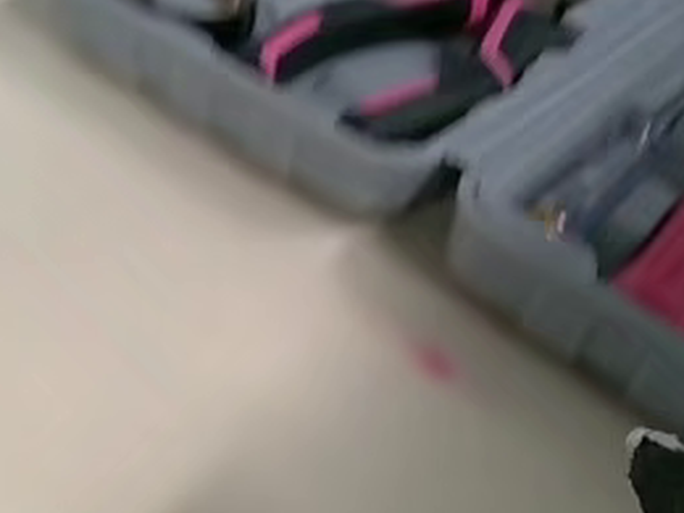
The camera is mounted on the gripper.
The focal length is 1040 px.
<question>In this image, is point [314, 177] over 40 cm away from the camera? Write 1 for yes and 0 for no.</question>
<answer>0</answer>
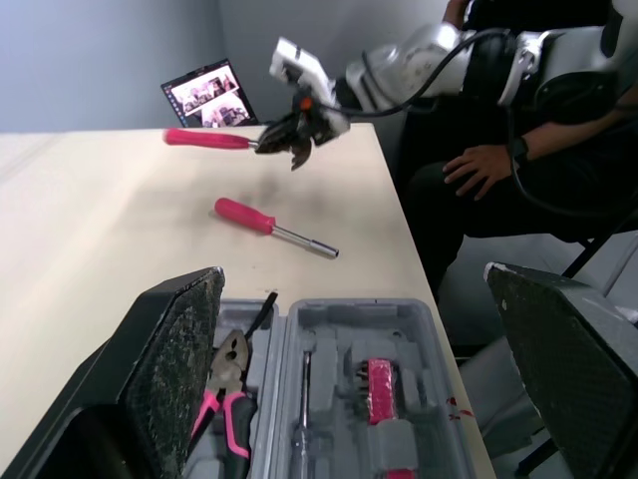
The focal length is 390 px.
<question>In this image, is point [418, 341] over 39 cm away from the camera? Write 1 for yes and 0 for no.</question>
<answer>0</answer>
